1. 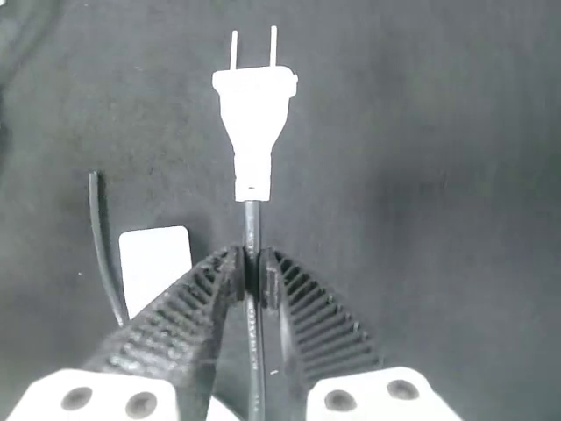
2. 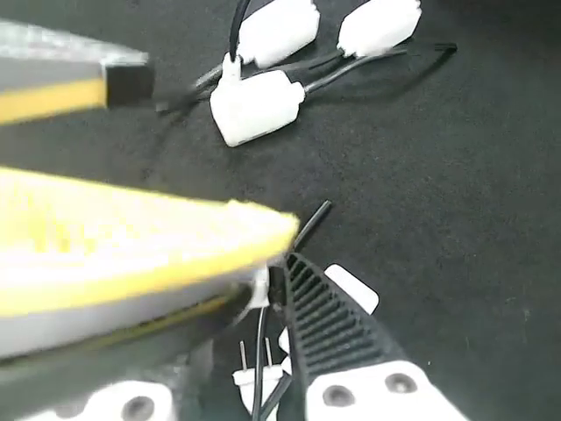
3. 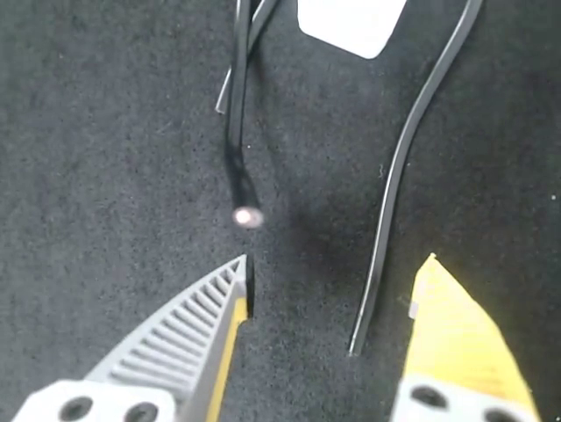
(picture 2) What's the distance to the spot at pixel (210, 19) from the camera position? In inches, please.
11.3
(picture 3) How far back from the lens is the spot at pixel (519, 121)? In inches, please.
5.3
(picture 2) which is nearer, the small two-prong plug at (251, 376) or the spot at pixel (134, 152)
small two-prong plug at (251, 376)
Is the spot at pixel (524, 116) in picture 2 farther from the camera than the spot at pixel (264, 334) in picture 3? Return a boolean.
true
